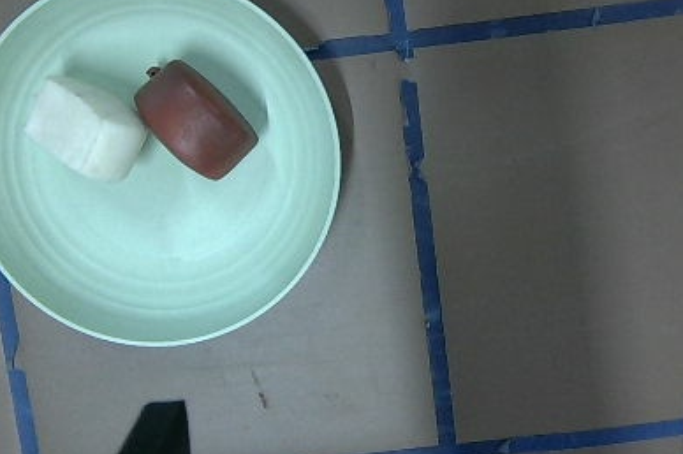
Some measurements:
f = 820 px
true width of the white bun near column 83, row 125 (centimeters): 6.2
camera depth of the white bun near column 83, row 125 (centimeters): 40.5
